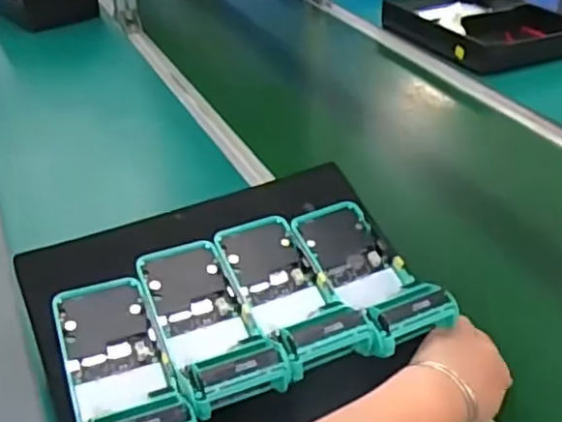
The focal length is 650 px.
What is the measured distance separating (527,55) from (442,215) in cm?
47.1

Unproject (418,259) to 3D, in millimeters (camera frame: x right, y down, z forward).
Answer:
(163, 58, 774)

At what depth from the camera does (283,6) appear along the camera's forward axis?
1.542m

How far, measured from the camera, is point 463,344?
0.521 metres

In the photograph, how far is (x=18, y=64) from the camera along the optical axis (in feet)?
4.208

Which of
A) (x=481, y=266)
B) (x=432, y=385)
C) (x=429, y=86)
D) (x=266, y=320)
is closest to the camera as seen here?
(x=432, y=385)

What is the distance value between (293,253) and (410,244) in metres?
0.237

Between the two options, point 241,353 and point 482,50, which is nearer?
point 241,353

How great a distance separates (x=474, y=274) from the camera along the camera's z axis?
75.6cm

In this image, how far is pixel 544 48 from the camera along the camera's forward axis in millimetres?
1158

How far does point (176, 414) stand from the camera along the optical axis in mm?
447

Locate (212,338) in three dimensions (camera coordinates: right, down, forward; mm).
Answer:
(-57, 105, 540)

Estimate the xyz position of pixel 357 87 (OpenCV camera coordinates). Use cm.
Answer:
(14.7, -23.6, 125.5)

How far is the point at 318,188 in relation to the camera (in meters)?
0.683

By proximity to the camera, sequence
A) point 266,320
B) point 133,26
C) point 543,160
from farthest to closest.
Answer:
point 133,26 → point 543,160 → point 266,320

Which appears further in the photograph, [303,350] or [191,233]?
[191,233]

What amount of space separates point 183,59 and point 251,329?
1.393 metres

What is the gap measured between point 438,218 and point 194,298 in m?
0.398

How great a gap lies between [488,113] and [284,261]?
0.561 metres

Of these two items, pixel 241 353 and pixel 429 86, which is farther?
pixel 429 86

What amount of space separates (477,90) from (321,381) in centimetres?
68.1

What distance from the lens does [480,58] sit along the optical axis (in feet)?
3.743

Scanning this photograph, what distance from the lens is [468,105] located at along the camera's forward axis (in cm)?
105.3
